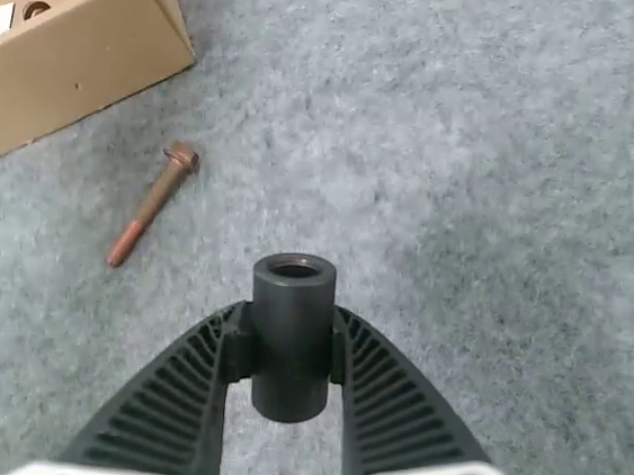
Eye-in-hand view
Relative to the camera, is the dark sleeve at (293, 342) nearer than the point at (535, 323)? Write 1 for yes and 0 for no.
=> 1
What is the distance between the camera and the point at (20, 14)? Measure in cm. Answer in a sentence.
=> The camera is separated from the point at (20, 14) by 36.9 centimetres.
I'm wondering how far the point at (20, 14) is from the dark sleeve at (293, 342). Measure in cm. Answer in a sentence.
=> The straight-line distance between the dark sleeve at (293, 342) and the point at (20, 14) is 37.6 centimetres.
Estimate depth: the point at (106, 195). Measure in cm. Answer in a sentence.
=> Looking through the camera, the point at (106, 195) is about 29.1 centimetres away.
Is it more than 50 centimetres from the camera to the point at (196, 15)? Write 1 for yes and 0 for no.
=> 0
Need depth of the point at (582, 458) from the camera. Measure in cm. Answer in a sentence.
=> In this image, the depth of the point at (582, 458) is roughly 19.3 centimetres.
